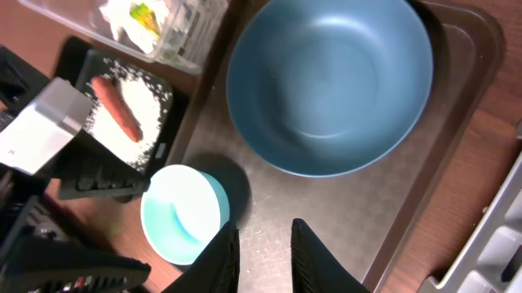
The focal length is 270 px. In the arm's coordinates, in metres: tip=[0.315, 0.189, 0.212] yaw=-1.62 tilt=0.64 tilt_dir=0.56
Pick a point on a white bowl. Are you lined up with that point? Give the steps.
White bowl: pixel (183, 216)
Spot straight below the gripper: (336, 192)
Error right in the image ≈ -0.207 m
Error up in the image ≈ -0.041 m
Image right, in the arm's axes = (cos(yaw), sin(yaw)) = (cos(-1.62), sin(-1.62)) = (-0.049, -0.999)
Image up, in the arm's axes = (-sin(yaw), cos(yaw)) = (0.999, -0.049)
Move = error right · image right + error up · image up = -0.207 · (-0.049, -0.999) + (-0.041) · (0.999, -0.049) = (-0.031, 0.209) m
New position = tip + move = (0.315, 0.189) + (-0.031, 0.209) = (0.284, 0.398) m
Length of the move = √((-0.031)² + 0.209²) = 0.211 m
Lined up (within 0.02 m)? 0.211 ≥ 0.02, so no
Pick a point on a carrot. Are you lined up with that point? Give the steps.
Carrot: pixel (114, 106)
Spot straight below the gripper: (336, 192)
Error right in the image ≈ -0.325 m
Error up in the image ≈ 0.121 m
Image right, in the arm's axes = (cos(yaw), sin(yaw)) = (cos(-1.62), sin(-1.62)) = (-0.049, -0.999)
Image up, in the arm's axes = (-sin(yaw), cos(yaw)) = (0.999, -0.049)
Move = error right · image right + error up · image up = -0.325 · (-0.049, -0.999) + 0.121 · (0.999, -0.049) = (0.137, 0.319) m
New position = tip + move = (0.315, 0.189) + (0.137, 0.319) = (0.452, 0.508) m
Length of the move = √(0.137² + 0.319²) = 0.347 m
Lined up (within 0.02 m)? 0.347 ≥ 0.02, so no
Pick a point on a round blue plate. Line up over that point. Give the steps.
Round blue plate: pixel (327, 81)
Spot straight below the gripper: (336, 192)
Error right in the image ≈ -0.006 m
Error up in the image ≈ 0.126 m
Image right, in the arm's axes = (cos(yaw), sin(yaw)) = (cos(-1.62), sin(-1.62)) = (-0.049, -0.999)
Image up, in the arm's axes = (-sin(yaw), cos(yaw)) = (0.999, -0.049)
Move = error right · image right + error up · image up = -0.006 · (-0.049, -0.999) + 0.126 · (0.999, -0.049) = (0.126, 0.000) m
New position = tip + move = (0.315, 0.189) + (0.126, 0.000) = (0.441, 0.189) m
Length of the move = √(0.126² + 0.000²) = 0.126 m
Lined up before moving (within 0.02 m)? 0.126 ≥ 0.02, so no
